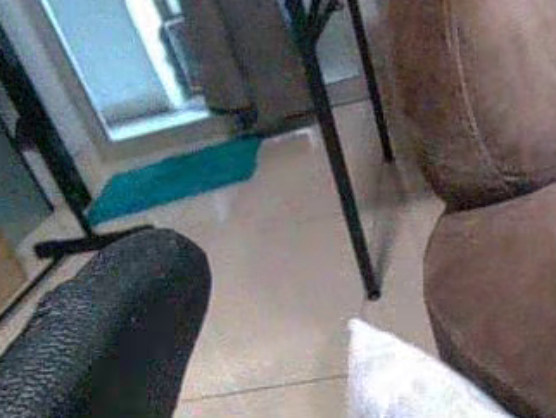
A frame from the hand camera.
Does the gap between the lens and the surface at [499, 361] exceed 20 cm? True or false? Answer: true
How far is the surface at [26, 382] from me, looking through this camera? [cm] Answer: about 6.7 cm
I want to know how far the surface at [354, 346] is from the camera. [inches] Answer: about 24.0 in
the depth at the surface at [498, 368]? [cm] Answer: about 53.7 cm
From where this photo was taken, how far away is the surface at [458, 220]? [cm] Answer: about 72.2 cm
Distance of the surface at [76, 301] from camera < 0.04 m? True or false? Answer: false
